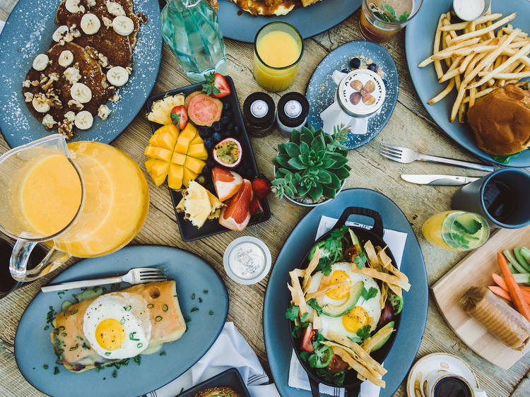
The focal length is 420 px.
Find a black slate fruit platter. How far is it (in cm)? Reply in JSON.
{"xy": [210, 140], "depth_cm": 64.0}
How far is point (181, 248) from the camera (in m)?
0.66
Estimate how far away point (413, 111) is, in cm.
69.0
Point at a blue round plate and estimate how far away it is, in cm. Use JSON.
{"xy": [292, 259], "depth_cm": 65.0}
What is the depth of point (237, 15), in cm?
66.0
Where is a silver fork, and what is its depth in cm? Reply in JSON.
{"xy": [125, 277], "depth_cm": 63.6}
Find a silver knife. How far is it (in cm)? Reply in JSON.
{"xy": [437, 179], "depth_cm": 66.9}
